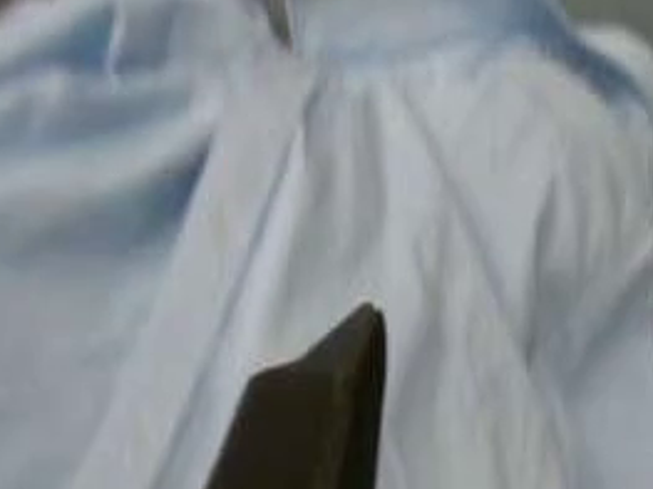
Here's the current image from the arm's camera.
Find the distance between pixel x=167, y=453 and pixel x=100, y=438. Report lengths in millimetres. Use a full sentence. Measured in 3D, the distance from pixel x=167, y=453 to pixel x=100, y=438 is 30 millimetres.
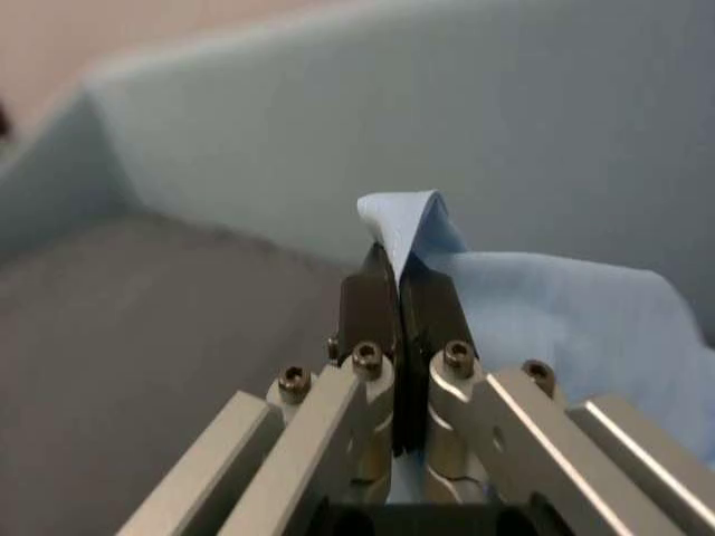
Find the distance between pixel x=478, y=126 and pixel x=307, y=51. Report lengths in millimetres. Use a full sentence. Measured in 3D, the distance from pixel x=478, y=126 to pixel x=307, y=51 is 329 millimetres.
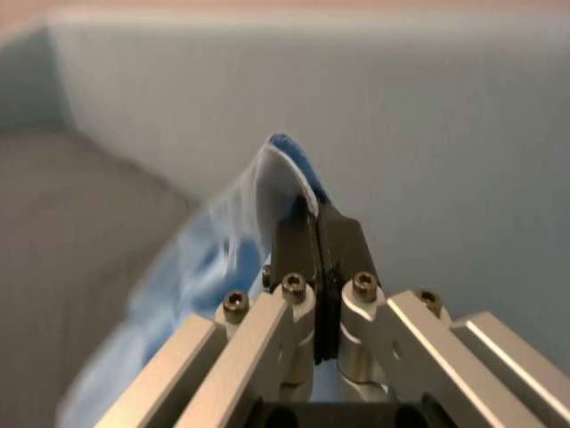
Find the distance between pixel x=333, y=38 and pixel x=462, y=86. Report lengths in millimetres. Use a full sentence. Measured in 3D, the distance from pixel x=333, y=38 to pixel x=462, y=86 is 219 millimetres.
